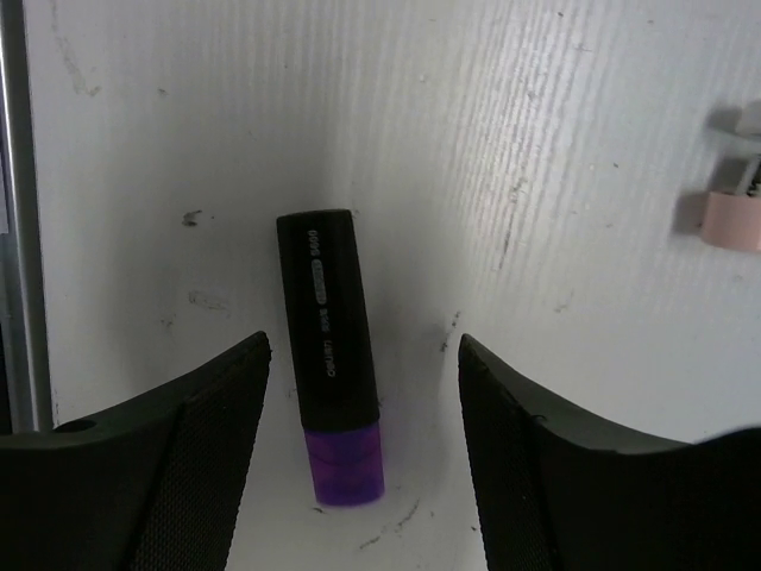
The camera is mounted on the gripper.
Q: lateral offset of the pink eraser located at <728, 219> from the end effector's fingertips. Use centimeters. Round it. 11 centimeters right.
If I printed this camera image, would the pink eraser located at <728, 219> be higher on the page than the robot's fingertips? Yep.
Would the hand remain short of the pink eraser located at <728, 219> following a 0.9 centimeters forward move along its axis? Yep.
